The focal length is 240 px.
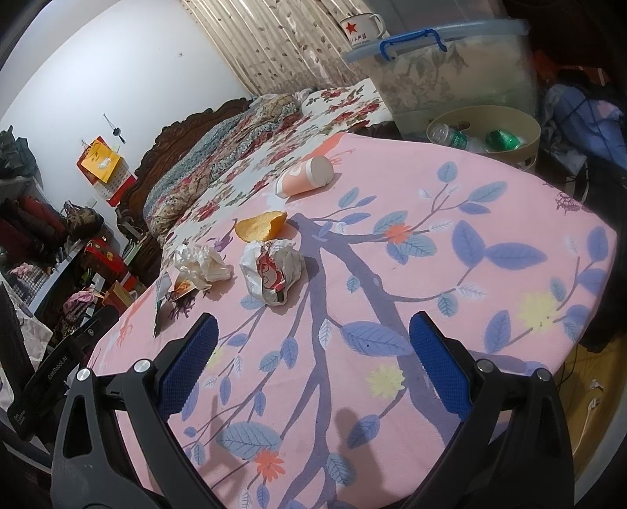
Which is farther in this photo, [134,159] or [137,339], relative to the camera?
[134,159]

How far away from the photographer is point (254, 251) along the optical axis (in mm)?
231

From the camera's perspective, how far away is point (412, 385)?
128 mm

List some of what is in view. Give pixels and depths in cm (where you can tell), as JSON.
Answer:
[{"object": "round bin", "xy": [529, 136]}, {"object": "pink cup", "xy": [306, 178], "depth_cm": 36.4}]

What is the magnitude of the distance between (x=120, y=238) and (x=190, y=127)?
4.284 feet

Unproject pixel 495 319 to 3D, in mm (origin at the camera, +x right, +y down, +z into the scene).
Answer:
(123, 46, 124)

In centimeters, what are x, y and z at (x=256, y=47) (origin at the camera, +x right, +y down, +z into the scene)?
(-47.0, -169.7, 143.1)

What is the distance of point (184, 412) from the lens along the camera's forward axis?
0.637 ft

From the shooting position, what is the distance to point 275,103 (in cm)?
138.5

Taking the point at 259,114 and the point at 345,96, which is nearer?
the point at 345,96

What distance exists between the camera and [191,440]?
0.164 metres

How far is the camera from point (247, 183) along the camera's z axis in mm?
946

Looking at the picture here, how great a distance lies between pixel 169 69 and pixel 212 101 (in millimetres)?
642

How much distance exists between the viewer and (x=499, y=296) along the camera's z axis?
0.131 meters

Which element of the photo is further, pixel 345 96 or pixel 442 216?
pixel 345 96

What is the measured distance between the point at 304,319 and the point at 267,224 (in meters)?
0.178

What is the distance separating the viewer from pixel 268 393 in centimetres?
17.3
